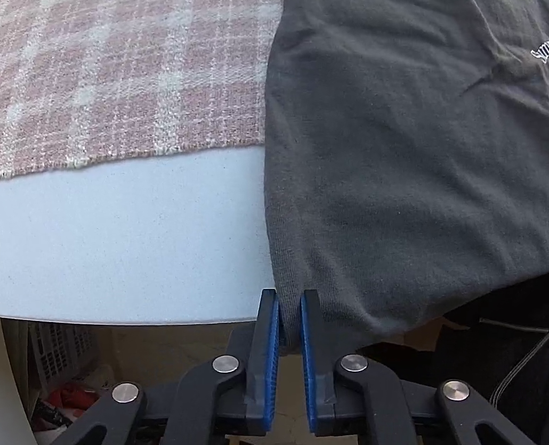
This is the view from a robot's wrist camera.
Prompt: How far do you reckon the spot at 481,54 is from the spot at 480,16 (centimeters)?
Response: My estimate is 3.6cm.

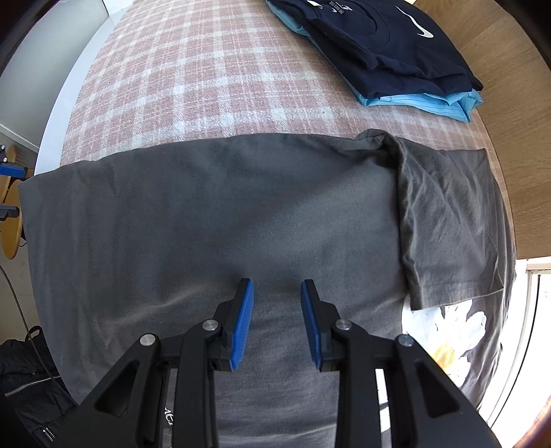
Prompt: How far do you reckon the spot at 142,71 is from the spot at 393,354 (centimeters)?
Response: My estimate is 35.4cm.

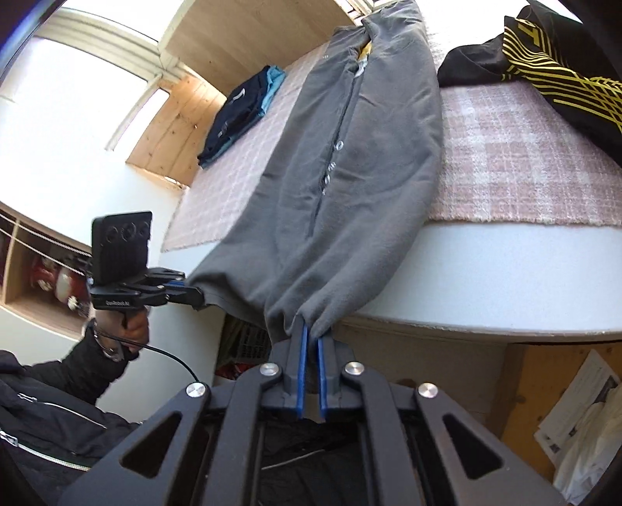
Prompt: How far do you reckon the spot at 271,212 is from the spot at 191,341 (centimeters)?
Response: My estimate is 93.8cm.

